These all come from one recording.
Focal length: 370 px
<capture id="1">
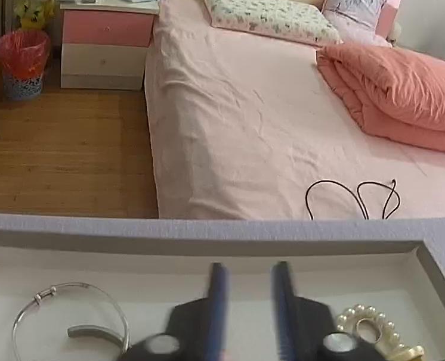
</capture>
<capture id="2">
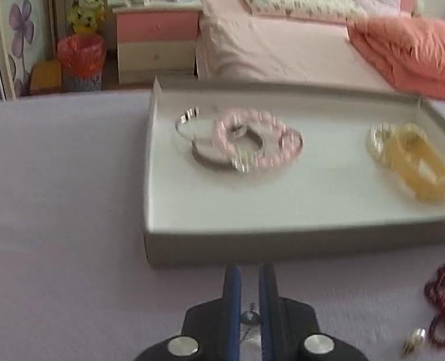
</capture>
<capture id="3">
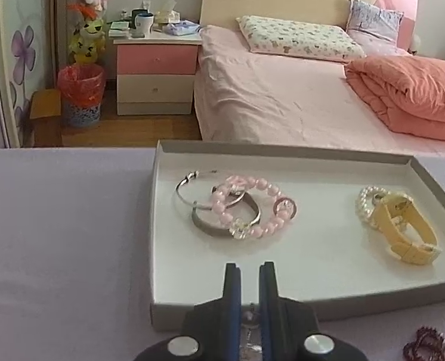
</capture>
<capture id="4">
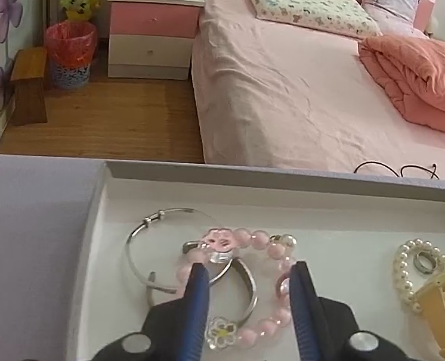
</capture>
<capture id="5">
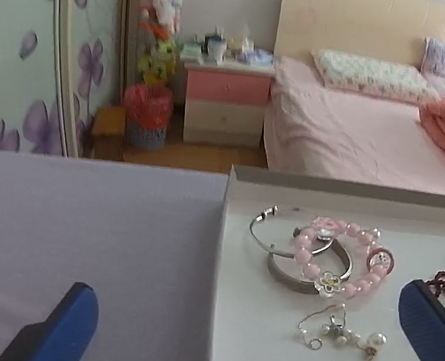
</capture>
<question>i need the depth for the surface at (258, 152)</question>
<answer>1986 millimeters.</answer>
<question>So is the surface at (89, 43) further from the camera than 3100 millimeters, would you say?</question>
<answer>No.</answer>
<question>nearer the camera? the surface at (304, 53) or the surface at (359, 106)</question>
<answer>The surface at (359, 106).</answer>
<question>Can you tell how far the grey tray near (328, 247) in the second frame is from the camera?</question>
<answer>237 millimeters.</answer>
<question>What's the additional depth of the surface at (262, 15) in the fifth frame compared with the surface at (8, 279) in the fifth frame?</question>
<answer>1753 millimeters.</answer>
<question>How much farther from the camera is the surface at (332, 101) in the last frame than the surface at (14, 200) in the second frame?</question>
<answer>1291 millimeters.</answer>
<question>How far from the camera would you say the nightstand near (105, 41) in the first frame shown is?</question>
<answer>1595 millimeters.</answer>
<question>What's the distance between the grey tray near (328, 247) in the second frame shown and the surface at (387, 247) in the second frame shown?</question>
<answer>52 millimeters.</answer>
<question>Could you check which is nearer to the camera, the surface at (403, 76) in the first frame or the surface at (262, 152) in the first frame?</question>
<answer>The surface at (262, 152) in the first frame.</answer>
